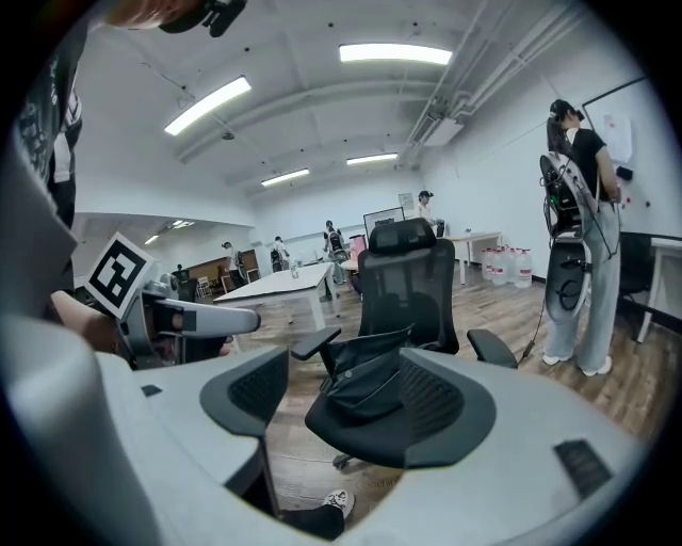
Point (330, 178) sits 486.8 centimetres from the camera.
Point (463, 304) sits 171.6 centimetres from the camera.
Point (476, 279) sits 230.0 centimetres from the camera.
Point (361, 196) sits 490.2 centimetres from the camera.
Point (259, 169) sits 379.1 centimetres from the camera.
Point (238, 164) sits 336.1 centimetres from the camera.
